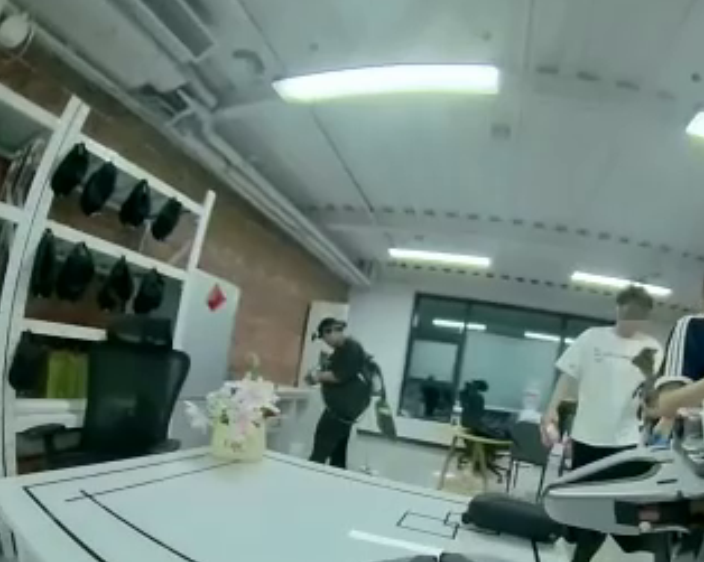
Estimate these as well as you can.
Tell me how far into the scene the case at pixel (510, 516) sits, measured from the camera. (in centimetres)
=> 39.9 centimetres
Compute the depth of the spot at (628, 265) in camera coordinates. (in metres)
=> 3.073 metres
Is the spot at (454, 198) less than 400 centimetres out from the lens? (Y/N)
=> Y
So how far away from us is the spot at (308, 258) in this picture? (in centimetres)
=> 486.7 centimetres
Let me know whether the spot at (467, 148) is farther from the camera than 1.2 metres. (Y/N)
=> Y
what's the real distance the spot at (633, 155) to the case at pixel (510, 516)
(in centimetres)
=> 275.9 centimetres
